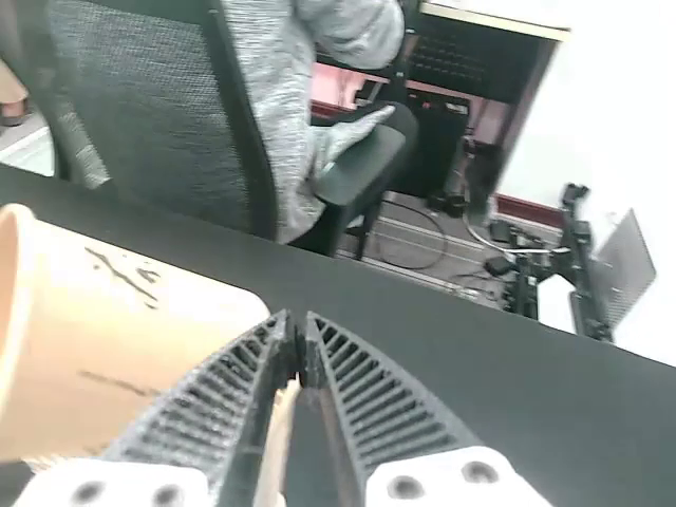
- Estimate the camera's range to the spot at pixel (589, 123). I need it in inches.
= 52.3
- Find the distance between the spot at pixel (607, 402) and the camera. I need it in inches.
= 14.9
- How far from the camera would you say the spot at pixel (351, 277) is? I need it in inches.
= 17.8
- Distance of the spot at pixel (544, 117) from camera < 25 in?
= no
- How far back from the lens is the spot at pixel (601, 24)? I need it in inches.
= 47.4
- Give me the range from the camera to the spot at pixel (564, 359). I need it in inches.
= 15.9
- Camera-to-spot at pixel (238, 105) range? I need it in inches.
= 19.2
